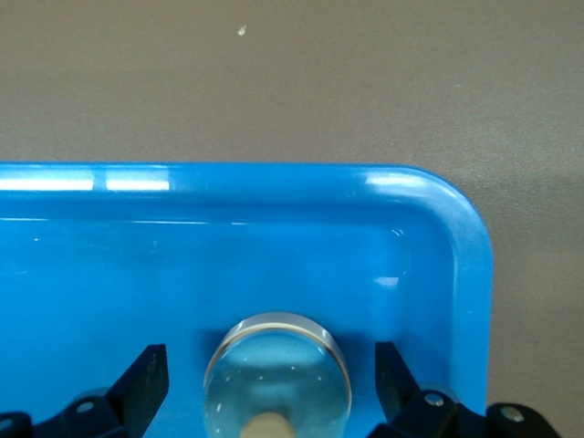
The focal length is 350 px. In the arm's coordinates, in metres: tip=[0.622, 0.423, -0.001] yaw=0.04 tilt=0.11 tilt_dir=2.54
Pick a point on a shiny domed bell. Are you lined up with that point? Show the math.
Shiny domed bell: at (276, 383)
Spot straight below the gripper: (270, 348)
Offset right in the picture ≈ 0.008 m
Offset up in the picture ≈ 0.001 m
Picture right, in the arm's axes = (cos(yaw), sin(yaw)) = (cos(0.04), sin(0.04)) = (0.999, 0.040)
Picture up, in the arm's axes = (-sin(yaw), cos(yaw)) = (-0.040, 0.999)
Move = offset right × picture right + offset up × picture up = 0.008 × (0.999, 0.040) + 0.001 × (-0.040, 0.999) = (0.008, 0.001) m
New position = tip + move = (0.622, 0.423) + (0.008, 0.001) = (0.630, 0.424) m
Length of the move = √(0.008² + 0.001²) = 0.008 m
Lined up (within 0.02 m)? 0.008 < 0.02, so yes
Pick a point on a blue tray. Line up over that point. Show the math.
Blue tray: at (470, 255)
Spot straight below the gripper: (270, 348)
Offset right in the picture ≈ 0.078 m
Offset up in the picture ≈ 0.047 m
Picture right, in the arm's axes = (cos(yaw), sin(yaw)) = (cos(0.04), sin(0.04)) = (0.999, 0.040)
Picture up, in the arm's axes = (-sin(yaw), cos(yaw)) = (-0.040, 0.999)
Move = offset right × picture right + offset up × picture up = 0.078 × (0.999, 0.040) + 0.047 × (-0.040, 0.999) = (0.076, 0.050) m
New position = tip + move = (0.622, 0.423) + (0.076, 0.050) = (0.698, 0.473) m
Length of the move = √(0.076² + 0.050²) = 0.091 m
Already lined up (within 0.02 m)? 0.091 ≥ 0.02, so no
